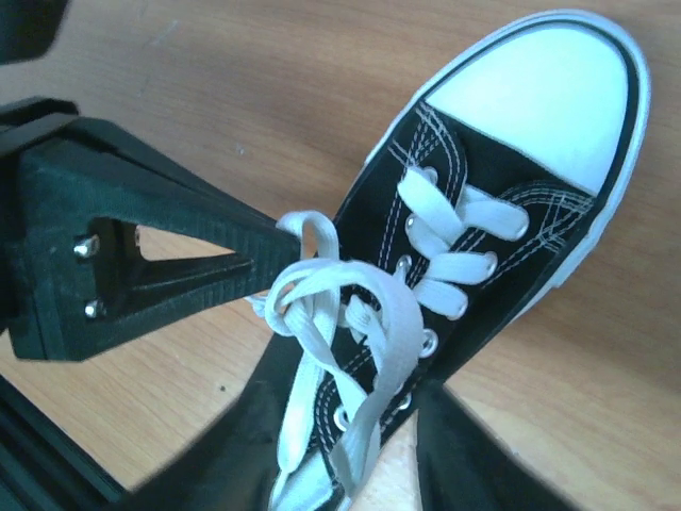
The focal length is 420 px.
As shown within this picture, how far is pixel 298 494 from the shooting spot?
144 mm

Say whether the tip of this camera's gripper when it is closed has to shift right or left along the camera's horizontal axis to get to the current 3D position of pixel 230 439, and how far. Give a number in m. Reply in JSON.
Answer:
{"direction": "left", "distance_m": 0.018}

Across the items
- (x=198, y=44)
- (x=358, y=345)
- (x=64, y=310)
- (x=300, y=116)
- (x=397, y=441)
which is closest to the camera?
(x=64, y=310)

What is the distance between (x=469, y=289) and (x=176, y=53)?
0.762 ft

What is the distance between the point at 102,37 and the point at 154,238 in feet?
0.502

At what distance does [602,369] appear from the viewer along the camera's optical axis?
0.528 ft

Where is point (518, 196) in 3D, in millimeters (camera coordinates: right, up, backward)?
(58, 19, -135)

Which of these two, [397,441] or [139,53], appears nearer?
[397,441]

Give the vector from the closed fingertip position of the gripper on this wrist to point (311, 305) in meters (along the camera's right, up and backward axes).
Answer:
(-0.011, 0.017, -0.045)

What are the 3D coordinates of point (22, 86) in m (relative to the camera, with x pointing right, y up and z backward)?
(-0.238, 0.126, -0.309)

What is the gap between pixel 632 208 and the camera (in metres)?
0.162

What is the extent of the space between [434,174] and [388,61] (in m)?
0.086

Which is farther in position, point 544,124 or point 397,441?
point 397,441

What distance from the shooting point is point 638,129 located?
0.443 ft

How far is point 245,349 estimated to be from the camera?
0.218 meters

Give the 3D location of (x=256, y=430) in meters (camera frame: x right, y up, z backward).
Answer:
(-0.014, -0.030, -0.071)

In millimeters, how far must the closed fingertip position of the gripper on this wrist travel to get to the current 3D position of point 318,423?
47

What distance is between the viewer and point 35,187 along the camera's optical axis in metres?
0.101

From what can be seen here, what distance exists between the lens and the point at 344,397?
0.436 feet

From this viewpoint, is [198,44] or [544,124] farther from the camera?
[198,44]

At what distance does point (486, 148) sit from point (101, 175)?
0.393ft

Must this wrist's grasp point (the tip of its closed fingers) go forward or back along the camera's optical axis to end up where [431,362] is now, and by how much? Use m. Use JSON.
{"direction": "forward", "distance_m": 0.046}

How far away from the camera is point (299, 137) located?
0.219 meters

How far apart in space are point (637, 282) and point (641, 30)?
10.2 cm

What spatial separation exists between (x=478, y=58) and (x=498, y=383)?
0.130 metres

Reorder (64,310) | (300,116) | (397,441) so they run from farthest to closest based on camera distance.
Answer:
(300,116) > (397,441) > (64,310)

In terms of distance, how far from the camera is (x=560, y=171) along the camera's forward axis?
0.439 ft
